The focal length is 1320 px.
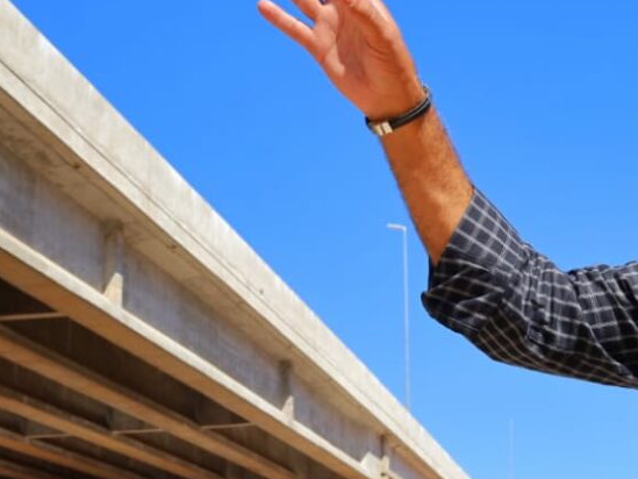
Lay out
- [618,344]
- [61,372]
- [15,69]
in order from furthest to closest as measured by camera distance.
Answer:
1. [61,372]
2. [15,69]
3. [618,344]

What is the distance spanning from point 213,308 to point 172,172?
3341 millimetres

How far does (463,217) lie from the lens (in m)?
2.62

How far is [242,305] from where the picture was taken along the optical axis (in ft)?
57.9

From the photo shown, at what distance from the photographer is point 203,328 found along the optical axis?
57.4 ft

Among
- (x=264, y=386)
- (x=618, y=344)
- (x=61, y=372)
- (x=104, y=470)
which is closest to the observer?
(x=618, y=344)

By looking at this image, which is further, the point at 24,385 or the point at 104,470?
the point at 104,470

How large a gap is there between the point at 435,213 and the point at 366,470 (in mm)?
25282

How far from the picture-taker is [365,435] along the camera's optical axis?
27559 millimetres

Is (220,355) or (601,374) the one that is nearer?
(601,374)

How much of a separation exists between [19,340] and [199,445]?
29.7 feet

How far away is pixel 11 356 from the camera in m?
16.0

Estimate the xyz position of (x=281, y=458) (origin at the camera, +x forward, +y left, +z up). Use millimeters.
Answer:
(27431, 762, -4542)

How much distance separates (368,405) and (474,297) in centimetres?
2274

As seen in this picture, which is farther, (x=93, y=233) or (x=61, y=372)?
(x=61, y=372)

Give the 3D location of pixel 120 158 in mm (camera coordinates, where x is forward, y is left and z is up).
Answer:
(13541, 1952, 788)

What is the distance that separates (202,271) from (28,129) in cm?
444

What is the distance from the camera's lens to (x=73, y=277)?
1342 centimetres

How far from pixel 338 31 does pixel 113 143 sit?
10870 millimetres

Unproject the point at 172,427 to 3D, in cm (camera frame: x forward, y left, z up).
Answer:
(2091, 227, -294)

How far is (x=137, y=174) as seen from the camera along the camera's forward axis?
45.8 feet

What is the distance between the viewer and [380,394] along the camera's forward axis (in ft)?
86.6

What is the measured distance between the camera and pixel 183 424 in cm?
2088
